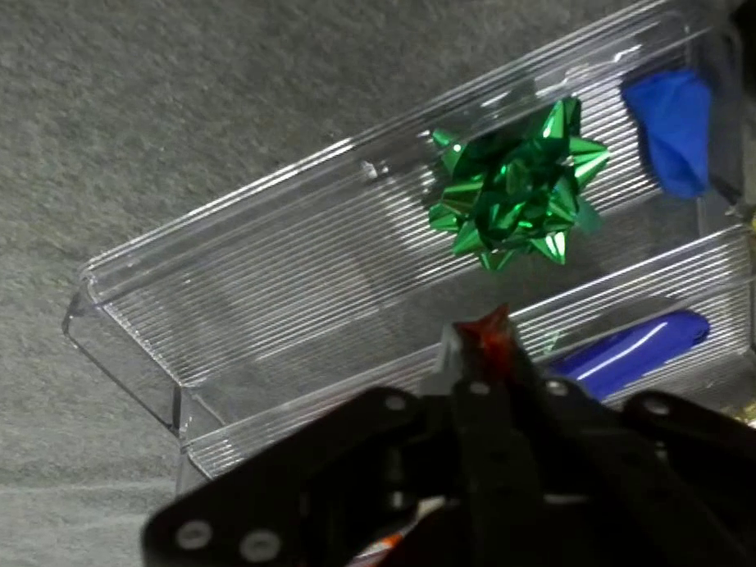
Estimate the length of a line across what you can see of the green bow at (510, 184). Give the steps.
True span ≈ 5.8 cm
Opposite edges: (440, 191), (594, 177)
Span in the image = √((594 − 440)² + (191 − 177)²) = 155 px
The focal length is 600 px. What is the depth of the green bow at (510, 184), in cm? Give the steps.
Depth = focal length × true span / span in the image = 600 × 5.8 / 155 = 22.5 cm
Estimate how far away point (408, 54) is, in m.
0.209
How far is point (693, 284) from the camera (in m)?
0.245
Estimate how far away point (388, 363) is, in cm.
30.2
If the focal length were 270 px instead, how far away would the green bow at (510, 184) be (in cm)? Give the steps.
Depth = focal length × true span / span in the image = 270 × 5.8 / 155 = 10.1 cm
